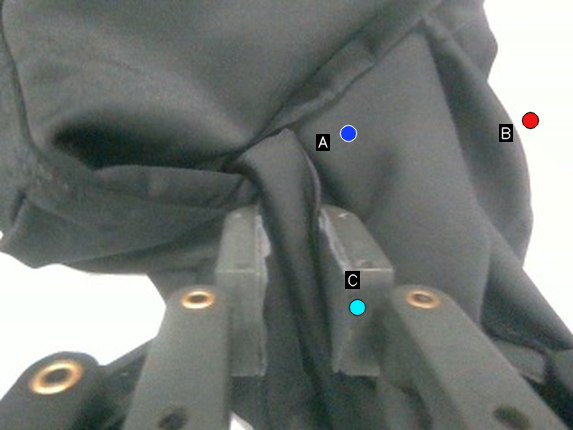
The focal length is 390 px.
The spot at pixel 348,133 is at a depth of five inches.
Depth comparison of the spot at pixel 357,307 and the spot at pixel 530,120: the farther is the spot at pixel 530,120.
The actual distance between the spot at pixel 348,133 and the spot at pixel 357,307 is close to two inches.
